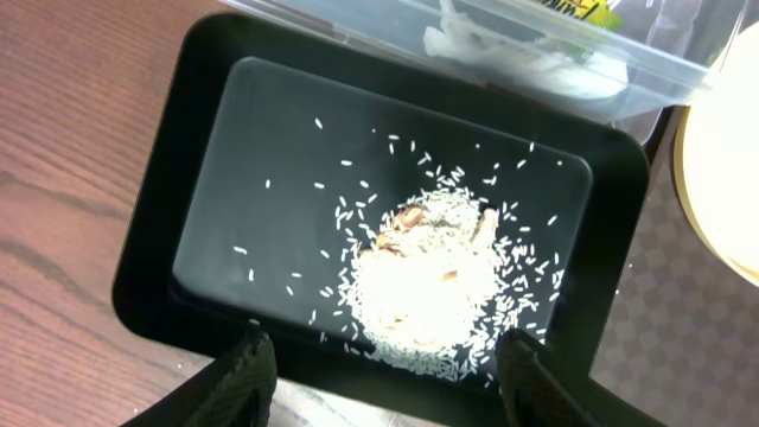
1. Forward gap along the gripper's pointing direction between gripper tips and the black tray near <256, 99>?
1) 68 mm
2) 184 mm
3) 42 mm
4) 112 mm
2) 184 mm
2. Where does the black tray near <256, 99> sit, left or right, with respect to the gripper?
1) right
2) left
2) left
